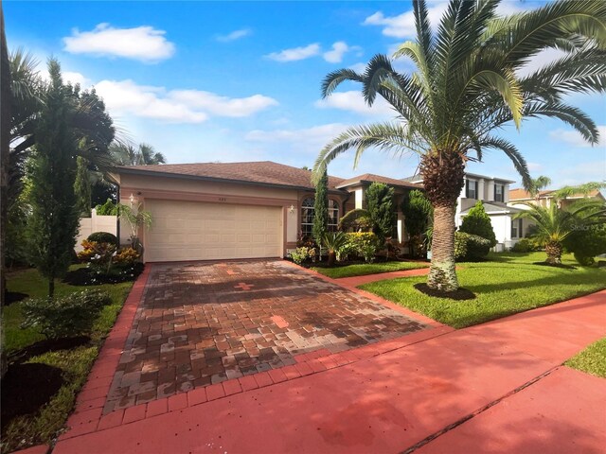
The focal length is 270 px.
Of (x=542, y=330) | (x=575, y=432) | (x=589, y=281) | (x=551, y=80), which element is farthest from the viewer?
(x=589, y=281)

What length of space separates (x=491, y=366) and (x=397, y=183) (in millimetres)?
12972

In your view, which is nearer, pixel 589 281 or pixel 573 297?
pixel 573 297

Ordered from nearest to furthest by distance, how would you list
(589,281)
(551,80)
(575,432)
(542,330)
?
(575,432)
(542,330)
(551,80)
(589,281)

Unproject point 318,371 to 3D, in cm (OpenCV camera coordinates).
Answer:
(19, 175, 332)

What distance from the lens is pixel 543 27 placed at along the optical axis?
15.8ft

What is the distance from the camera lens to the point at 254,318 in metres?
5.06

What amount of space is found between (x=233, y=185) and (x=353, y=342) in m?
9.02

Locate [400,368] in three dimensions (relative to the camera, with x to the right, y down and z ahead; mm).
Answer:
(1200, 1750, 3393)

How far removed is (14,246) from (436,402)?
30.5 feet

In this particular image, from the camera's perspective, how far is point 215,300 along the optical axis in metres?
6.12

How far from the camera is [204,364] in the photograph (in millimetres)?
3395

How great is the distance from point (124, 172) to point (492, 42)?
11.3 m

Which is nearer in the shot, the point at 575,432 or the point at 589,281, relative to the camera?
the point at 575,432

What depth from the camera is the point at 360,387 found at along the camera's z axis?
299 centimetres

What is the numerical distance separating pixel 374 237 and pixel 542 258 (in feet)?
36.8

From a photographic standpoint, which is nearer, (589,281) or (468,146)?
(468,146)

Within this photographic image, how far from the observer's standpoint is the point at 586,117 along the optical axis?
22.7ft

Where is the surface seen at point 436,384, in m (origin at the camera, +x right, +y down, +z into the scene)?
(1.48, 1.75, 3.04)

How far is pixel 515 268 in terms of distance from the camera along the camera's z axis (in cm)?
1096

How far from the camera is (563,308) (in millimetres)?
6059

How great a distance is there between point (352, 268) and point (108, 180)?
10.7 m

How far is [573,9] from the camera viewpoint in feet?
14.6
